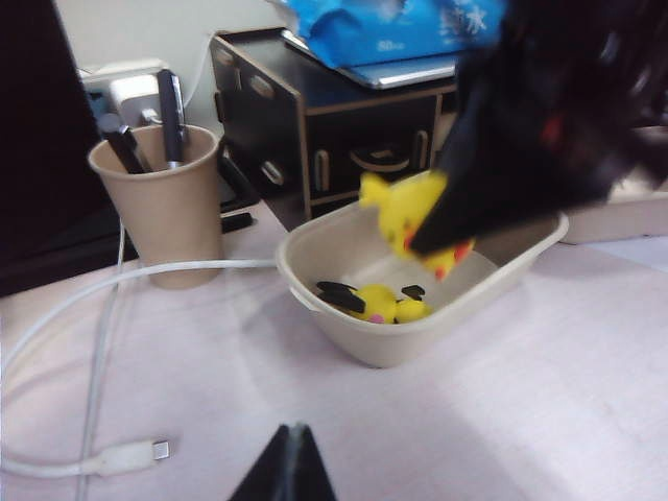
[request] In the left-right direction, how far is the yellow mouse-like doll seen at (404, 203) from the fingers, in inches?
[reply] right: 1.5 inches
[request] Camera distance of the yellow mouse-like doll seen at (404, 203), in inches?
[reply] 8.9 inches
